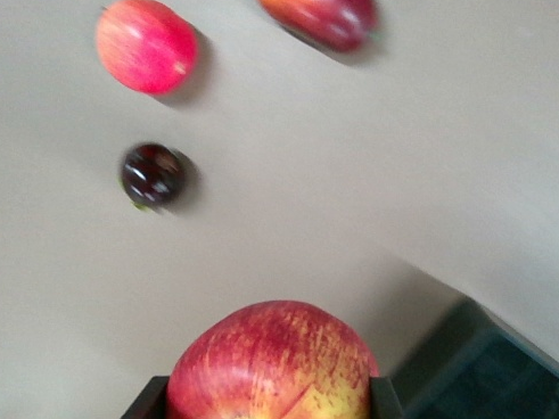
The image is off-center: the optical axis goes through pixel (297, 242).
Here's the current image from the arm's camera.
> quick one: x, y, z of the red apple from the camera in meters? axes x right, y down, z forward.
-0.122, -0.157, 0.348
